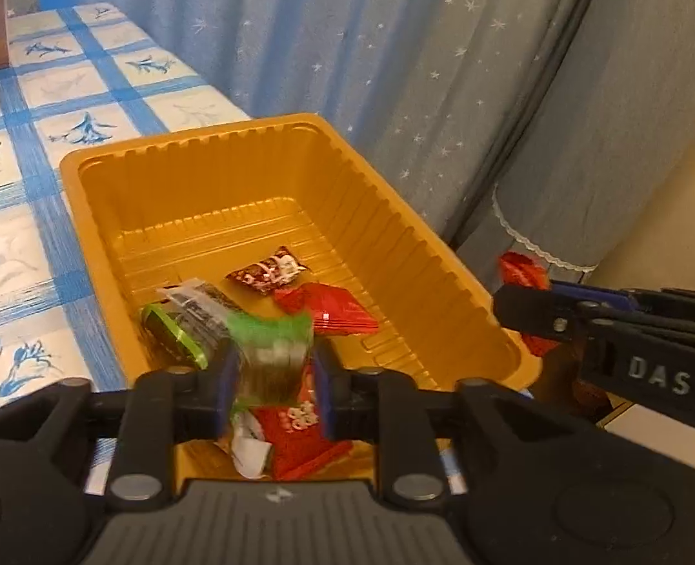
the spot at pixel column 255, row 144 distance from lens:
35.9 centimetres
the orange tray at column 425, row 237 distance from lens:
32.3 centimetres
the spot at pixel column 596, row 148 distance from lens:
94.5 centimetres
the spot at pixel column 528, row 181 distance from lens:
113.5 centimetres
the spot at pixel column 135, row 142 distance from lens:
30.2 centimetres
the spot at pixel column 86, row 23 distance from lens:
53.2 centimetres
